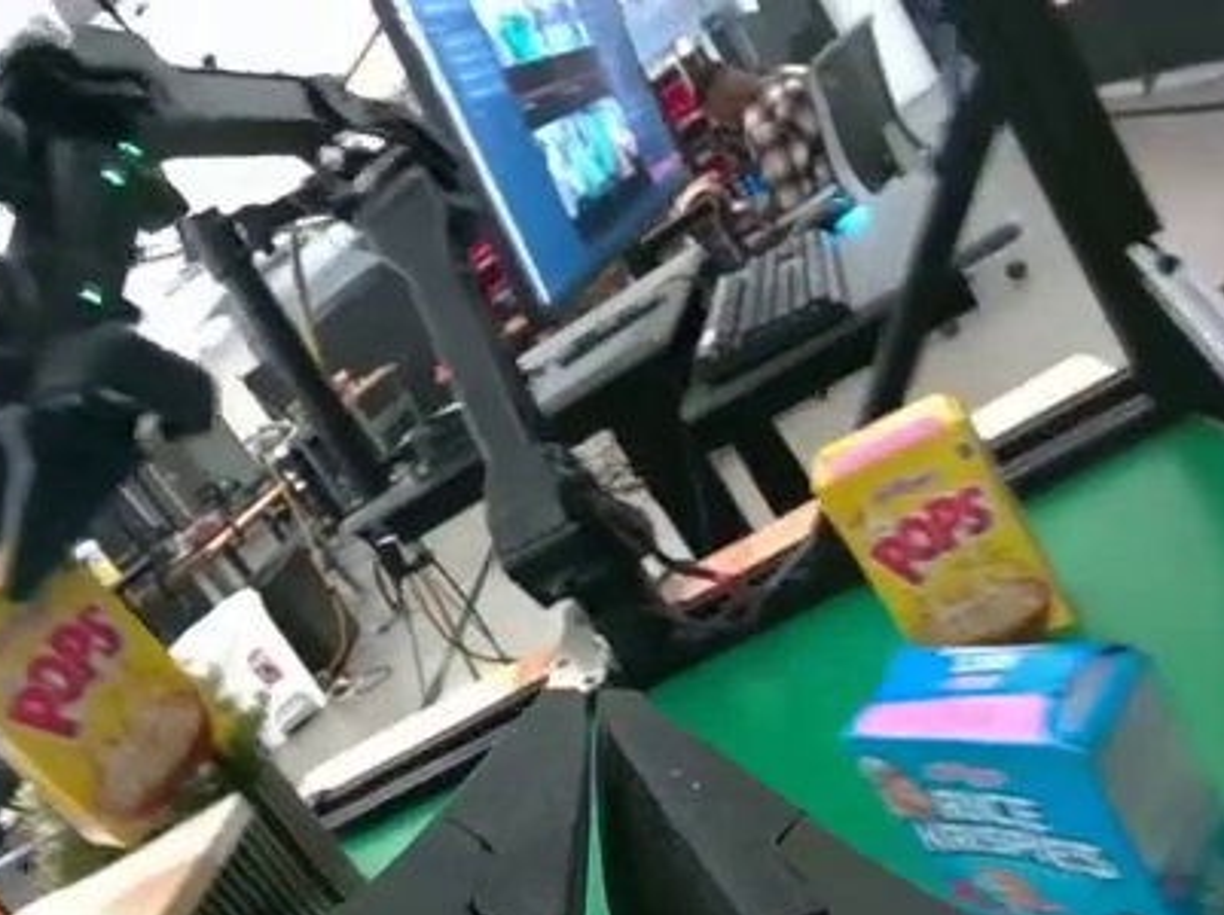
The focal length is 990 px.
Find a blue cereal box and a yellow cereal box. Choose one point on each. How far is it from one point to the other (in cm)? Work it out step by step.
Blue cereal box: pixel (1017, 745), depth ≈ 24.3 cm
Yellow cereal box: pixel (923, 507), depth ≈ 46.2 cm
Gap in the image plane ≈ 9.9 cm
Depth gap = 46.2 - 24.3 = 21.9 cm
Total distance = √(gap in the image plane² + depth gap²) = √(9.9² + 21.9²) = 24.0 cm
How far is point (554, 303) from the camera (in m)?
0.928
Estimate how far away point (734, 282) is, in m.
1.314
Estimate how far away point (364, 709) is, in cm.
376.6
